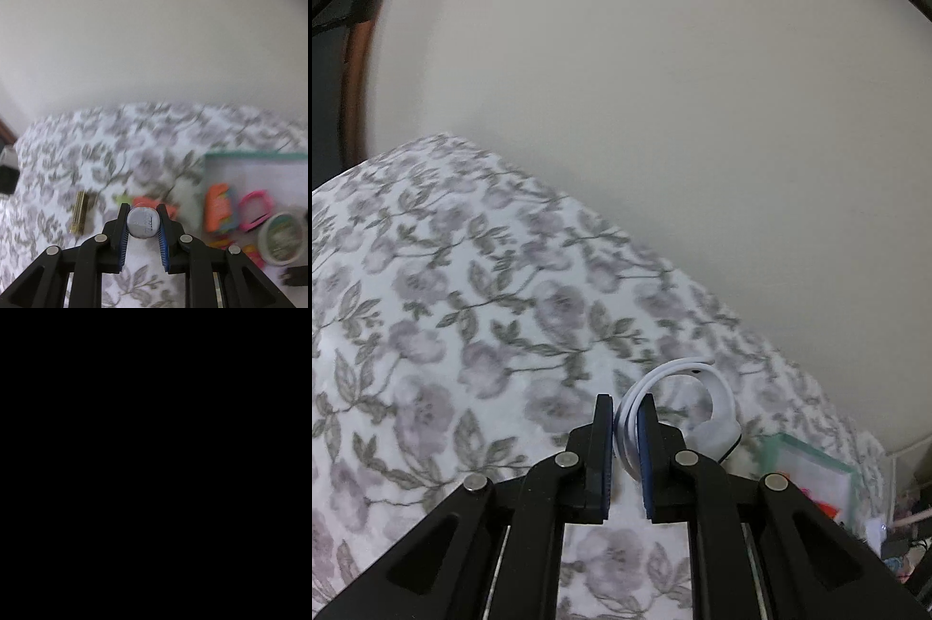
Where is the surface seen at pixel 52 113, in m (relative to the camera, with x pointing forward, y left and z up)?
(0.608, 0.459, 0.195)

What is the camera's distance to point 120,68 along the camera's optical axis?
380mm

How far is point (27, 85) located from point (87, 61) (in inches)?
16.33

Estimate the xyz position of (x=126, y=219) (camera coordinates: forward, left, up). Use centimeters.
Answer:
(9.3, 1.7, -4.1)

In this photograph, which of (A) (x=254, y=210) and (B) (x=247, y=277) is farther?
(A) (x=254, y=210)

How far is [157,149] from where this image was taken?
30.9 centimetres

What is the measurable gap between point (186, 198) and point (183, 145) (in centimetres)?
10.4

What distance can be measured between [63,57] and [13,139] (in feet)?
4.433

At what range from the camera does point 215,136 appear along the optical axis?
296 mm

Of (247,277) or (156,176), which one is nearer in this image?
(247,277)

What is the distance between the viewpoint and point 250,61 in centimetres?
26.1

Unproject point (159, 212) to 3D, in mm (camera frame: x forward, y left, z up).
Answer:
(103, -4, -39)

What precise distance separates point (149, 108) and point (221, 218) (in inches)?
12.43

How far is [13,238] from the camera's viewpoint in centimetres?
23.7

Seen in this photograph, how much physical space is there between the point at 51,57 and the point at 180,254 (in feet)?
2.017

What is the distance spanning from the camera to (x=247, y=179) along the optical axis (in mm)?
223

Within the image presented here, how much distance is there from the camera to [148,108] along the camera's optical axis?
40.5cm

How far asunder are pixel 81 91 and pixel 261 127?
531 mm

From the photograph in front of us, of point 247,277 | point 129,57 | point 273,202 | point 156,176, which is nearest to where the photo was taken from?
point 247,277

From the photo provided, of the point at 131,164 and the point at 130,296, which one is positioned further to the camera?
the point at 131,164

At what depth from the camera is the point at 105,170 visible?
30.7 cm

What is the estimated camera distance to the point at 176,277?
161 mm

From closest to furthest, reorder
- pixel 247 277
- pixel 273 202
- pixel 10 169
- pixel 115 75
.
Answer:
pixel 247 277, pixel 10 169, pixel 273 202, pixel 115 75
